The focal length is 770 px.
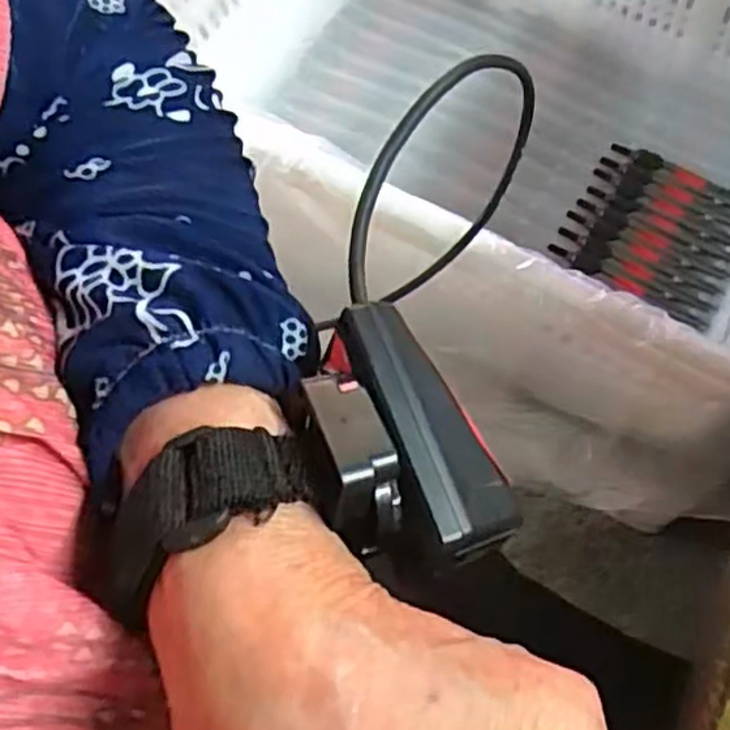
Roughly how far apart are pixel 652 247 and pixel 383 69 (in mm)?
269

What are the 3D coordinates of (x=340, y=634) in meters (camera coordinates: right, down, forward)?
(-0.003, 0.052, 0.160)

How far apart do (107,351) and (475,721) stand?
122 millimetres

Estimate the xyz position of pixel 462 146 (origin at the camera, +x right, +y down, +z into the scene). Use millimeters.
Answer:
(80, -180, 613)

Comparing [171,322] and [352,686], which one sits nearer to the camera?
[352,686]

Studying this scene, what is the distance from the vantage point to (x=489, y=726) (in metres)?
0.158

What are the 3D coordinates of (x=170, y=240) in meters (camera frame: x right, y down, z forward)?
(-0.052, -0.036, 0.225)

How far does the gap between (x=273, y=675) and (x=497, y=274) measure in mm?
242

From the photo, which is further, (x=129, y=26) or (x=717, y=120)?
(x=717, y=120)

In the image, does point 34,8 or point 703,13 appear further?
point 703,13

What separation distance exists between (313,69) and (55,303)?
478mm

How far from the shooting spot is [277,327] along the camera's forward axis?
217mm

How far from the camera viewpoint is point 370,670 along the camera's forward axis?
157 millimetres

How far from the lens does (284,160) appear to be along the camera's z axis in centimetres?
38.7

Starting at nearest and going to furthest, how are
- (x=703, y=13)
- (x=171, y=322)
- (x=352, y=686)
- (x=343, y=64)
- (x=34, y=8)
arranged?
(x=352, y=686) < (x=171, y=322) < (x=34, y=8) < (x=703, y=13) < (x=343, y=64)

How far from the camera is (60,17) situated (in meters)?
0.239

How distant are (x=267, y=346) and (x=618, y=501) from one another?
27.9 cm

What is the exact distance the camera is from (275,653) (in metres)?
0.157

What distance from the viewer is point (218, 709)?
0.156 metres

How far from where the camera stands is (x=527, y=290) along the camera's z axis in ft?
1.174

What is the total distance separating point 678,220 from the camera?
21.78 inches

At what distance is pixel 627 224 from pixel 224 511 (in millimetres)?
472

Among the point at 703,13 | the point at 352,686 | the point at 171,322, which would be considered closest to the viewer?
the point at 352,686
